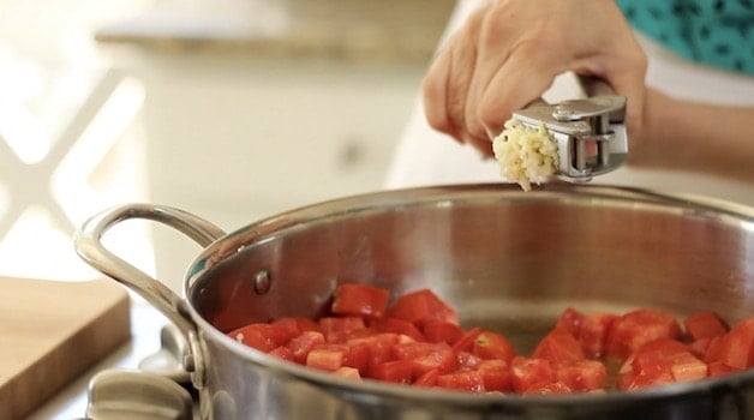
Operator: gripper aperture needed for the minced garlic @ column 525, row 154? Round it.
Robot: 0.03 metres
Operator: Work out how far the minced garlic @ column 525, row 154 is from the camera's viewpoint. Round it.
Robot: 0.89 metres
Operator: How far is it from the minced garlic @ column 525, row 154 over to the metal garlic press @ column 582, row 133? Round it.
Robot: 0.03 metres
